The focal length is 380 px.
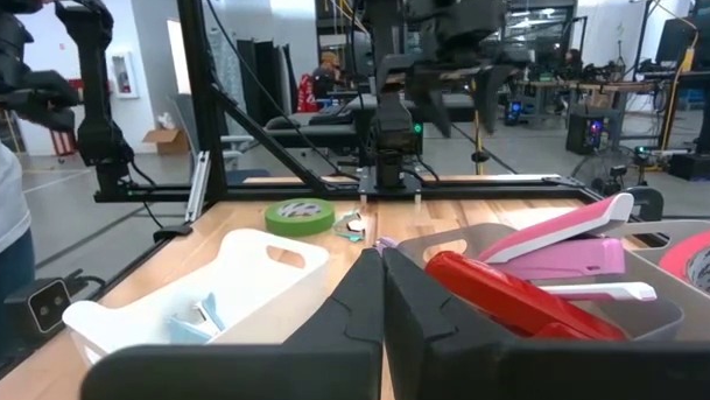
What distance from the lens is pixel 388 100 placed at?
71.1 cm

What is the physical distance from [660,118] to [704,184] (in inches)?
28.39

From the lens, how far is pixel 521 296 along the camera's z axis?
0.319m

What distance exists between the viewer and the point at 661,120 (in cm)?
365.8

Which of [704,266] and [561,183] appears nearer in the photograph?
[704,266]

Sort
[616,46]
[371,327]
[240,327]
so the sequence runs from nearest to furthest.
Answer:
[371,327]
[240,327]
[616,46]

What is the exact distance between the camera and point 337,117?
135.2 centimetres

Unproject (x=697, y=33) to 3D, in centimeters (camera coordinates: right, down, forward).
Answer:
(306.3, -149.1, 342.4)

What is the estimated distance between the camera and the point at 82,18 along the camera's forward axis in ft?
2.145

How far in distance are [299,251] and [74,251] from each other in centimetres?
252.4

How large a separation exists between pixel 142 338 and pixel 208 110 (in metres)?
0.496

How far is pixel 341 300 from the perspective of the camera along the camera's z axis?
0.237 feet

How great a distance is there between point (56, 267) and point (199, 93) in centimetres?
203.0

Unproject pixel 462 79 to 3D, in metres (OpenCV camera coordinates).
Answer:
(0.131, -0.147, 0.463)

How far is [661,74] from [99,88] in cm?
447.2

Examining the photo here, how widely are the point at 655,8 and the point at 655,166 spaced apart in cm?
201.2

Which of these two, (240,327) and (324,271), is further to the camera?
(324,271)

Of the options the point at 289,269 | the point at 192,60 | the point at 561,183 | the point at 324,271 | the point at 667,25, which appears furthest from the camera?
the point at 667,25

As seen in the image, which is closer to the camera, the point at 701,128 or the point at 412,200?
the point at 412,200

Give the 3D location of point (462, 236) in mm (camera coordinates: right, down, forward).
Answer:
(118, 40, 419)

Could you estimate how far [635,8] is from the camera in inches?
178.59

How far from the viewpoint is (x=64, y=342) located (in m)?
0.375

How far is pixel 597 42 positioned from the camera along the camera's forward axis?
188.68 inches
